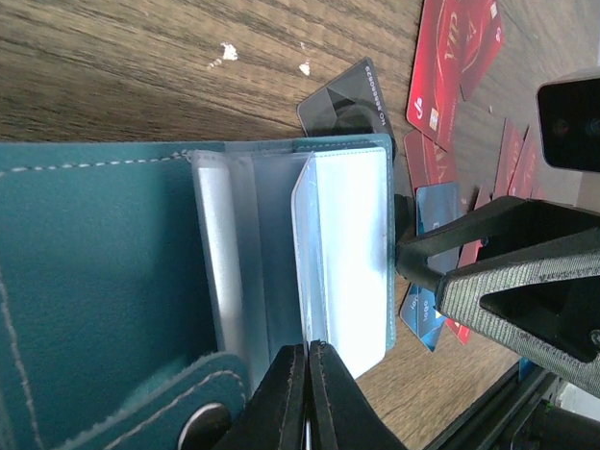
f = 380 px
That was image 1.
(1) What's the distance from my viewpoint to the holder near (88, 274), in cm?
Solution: approx. 8.0 centimeters
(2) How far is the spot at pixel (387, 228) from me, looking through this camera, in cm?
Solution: approx. 16.2 centimeters
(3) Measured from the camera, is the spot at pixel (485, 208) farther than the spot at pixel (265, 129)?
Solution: yes
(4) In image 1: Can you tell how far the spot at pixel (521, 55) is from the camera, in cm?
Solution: approx. 31.2 centimeters
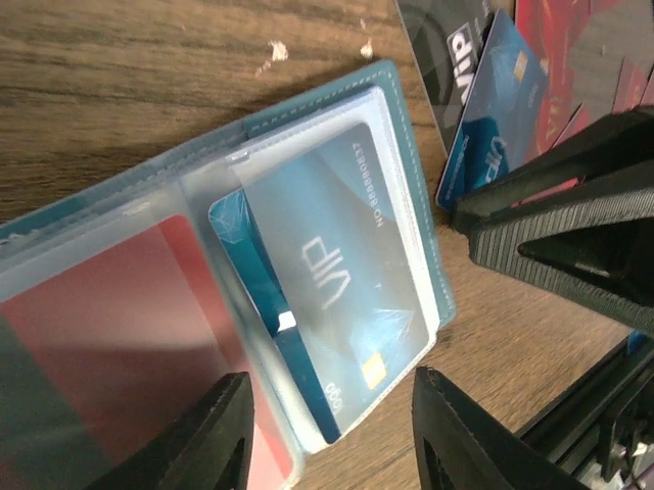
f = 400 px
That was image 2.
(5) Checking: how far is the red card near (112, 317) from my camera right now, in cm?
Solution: approx. 7.7 centimeters
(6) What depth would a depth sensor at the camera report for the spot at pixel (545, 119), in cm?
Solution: approx. 20.3 centimeters
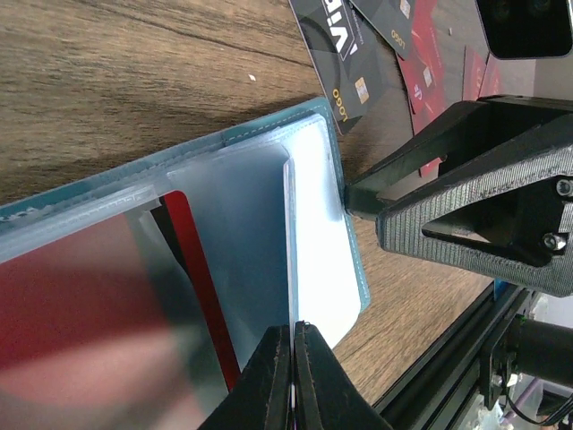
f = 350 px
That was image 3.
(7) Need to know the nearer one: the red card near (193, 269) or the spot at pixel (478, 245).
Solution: the red card near (193, 269)
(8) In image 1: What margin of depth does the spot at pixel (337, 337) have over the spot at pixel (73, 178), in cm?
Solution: approx. 7.0 centimeters
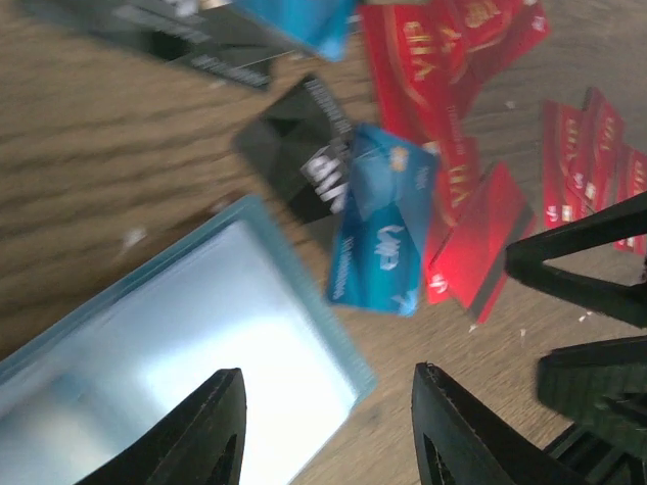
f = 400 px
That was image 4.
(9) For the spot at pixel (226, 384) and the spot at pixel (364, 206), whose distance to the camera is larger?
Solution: the spot at pixel (364, 206)
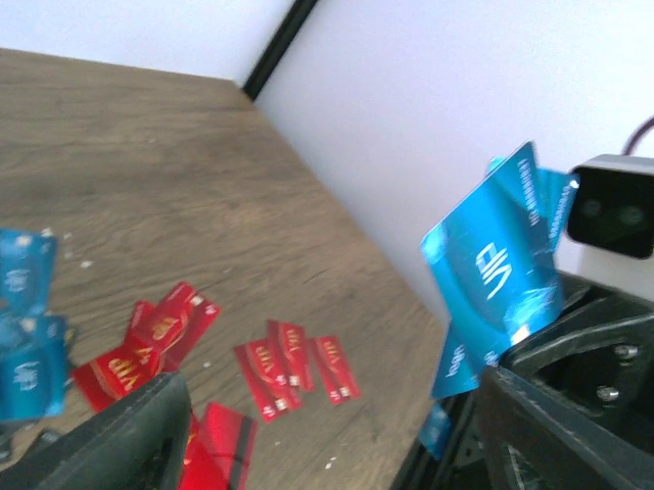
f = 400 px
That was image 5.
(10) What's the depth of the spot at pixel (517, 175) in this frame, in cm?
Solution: approx. 12.9 centimeters
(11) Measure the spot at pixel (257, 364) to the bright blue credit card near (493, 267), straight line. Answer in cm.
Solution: approx. 34.9 centimeters
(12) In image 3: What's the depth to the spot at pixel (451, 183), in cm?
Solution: approx. 12.0 centimeters
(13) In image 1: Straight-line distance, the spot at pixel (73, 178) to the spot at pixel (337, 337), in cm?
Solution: approx. 10.6 centimeters
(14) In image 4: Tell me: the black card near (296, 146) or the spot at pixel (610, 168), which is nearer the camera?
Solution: the black card near (296, 146)
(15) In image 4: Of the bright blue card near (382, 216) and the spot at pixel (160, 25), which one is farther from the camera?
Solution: the bright blue card near (382, 216)
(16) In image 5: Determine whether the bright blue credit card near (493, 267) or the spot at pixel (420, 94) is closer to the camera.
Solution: the bright blue credit card near (493, 267)
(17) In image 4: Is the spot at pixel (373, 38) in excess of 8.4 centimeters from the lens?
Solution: yes
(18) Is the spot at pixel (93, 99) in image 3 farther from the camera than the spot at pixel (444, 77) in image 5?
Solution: no
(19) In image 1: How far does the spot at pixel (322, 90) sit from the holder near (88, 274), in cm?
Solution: approx. 10.4 centimeters
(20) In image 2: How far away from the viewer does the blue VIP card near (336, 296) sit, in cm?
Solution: approx. 11.8 centimeters
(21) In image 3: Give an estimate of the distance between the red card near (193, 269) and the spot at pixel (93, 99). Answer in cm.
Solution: approx. 5.0 centimeters
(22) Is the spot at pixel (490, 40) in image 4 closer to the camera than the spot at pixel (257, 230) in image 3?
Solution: no
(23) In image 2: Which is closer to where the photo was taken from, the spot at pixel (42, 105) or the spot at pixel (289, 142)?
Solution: the spot at pixel (42, 105)
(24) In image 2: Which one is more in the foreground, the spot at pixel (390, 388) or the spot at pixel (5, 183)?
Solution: the spot at pixel (5, 183)
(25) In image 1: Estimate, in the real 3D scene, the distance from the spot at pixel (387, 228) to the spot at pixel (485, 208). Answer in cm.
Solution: approx. 6.6 centimeters
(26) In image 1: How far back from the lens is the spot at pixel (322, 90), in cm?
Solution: approx. 14.4 centimeters
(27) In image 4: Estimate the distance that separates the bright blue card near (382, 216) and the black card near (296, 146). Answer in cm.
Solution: approx. 5.4 centimeters
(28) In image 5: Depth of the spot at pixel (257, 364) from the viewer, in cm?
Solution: approx. 43.4 centimeters
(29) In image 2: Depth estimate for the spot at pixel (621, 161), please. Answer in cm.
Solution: approx. 15.3 centimeters
